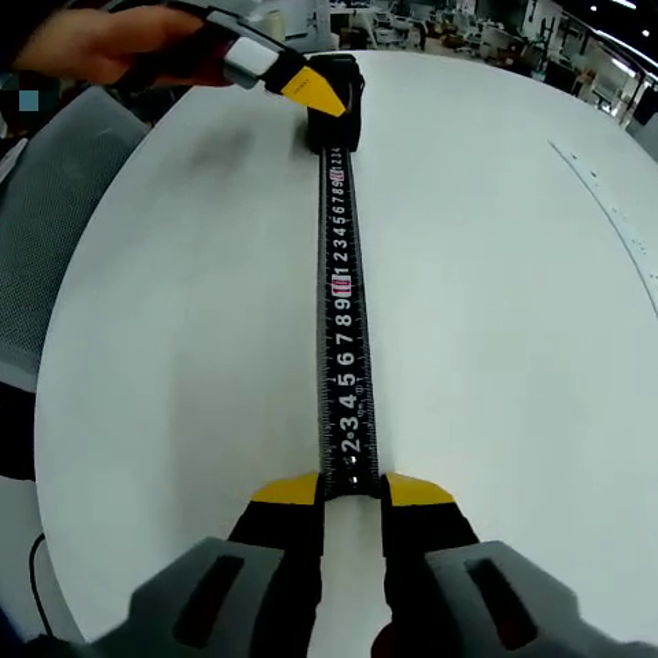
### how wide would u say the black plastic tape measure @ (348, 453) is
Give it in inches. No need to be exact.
about 1in

